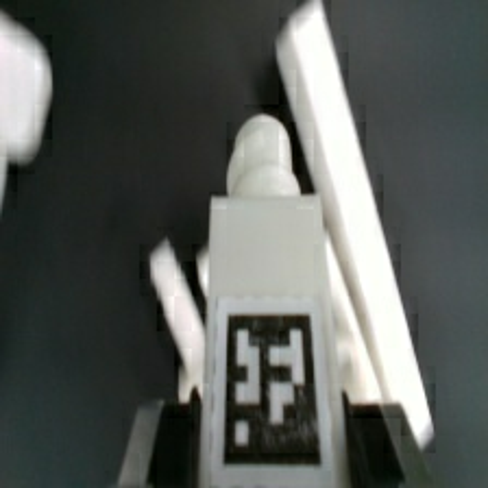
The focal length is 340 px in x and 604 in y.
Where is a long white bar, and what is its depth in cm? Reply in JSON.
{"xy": [343, 218], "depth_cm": 19.7}
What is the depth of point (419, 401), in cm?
21.0
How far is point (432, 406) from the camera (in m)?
0.246
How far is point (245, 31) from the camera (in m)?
0.216
